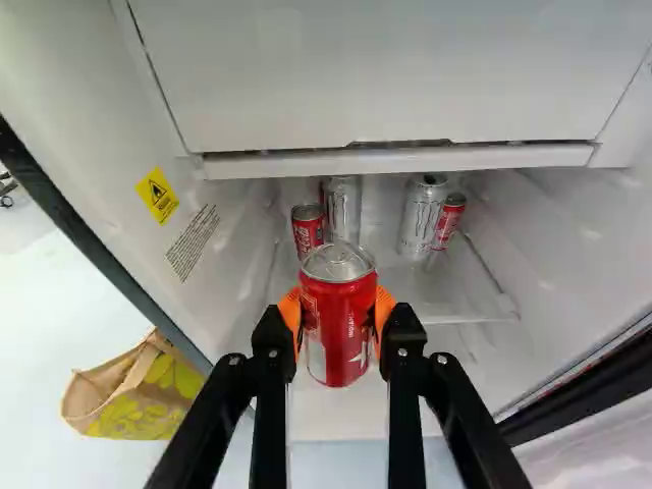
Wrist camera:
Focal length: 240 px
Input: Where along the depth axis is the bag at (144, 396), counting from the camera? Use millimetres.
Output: 463 mm from the camera.
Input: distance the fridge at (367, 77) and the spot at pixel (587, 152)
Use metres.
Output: Just about 0.199 m.
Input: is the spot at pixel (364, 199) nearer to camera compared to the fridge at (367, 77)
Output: Nope.
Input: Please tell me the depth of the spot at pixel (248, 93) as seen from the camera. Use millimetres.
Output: It's about 159 mm away.
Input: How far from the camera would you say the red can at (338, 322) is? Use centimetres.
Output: 16.5 cm, roughly.
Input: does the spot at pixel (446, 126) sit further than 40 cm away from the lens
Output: Nope.
